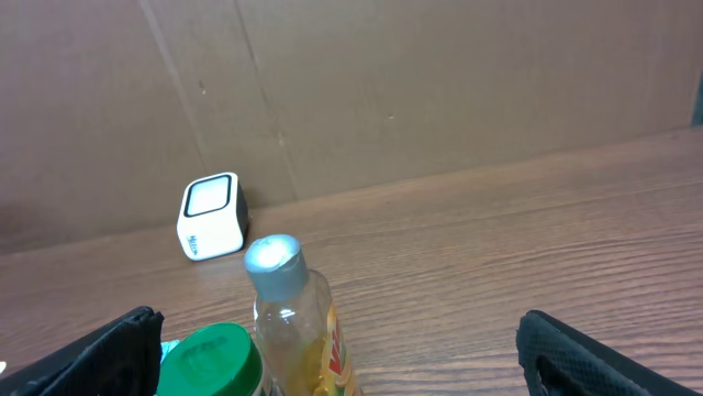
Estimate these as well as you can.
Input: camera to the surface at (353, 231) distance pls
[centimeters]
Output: 51.3 centimetres
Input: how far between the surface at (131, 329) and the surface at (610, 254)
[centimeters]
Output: 41.9 centimetres
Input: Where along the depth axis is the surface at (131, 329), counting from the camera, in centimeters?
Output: 8.2 centimetres
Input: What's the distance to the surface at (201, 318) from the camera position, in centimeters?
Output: 41.1 centimetres
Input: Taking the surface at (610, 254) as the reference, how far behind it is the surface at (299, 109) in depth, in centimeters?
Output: 23.3 centimetres
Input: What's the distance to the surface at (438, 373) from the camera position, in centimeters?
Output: 28.4 centimetres
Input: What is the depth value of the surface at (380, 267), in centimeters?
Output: 42.4 centimetres
